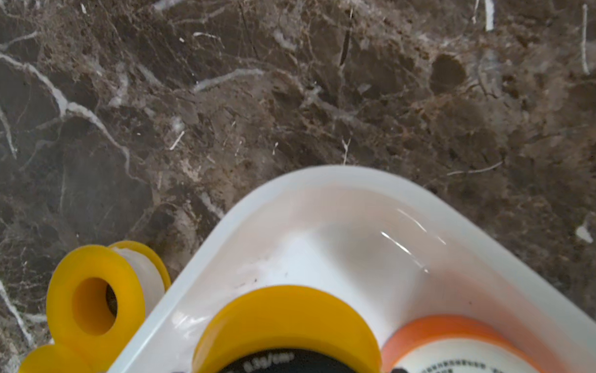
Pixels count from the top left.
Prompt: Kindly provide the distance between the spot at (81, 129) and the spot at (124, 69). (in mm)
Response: 43 millimeters

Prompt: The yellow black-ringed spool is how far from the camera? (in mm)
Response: It's roughly 74 millimeters from the lens.

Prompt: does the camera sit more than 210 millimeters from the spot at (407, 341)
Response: no

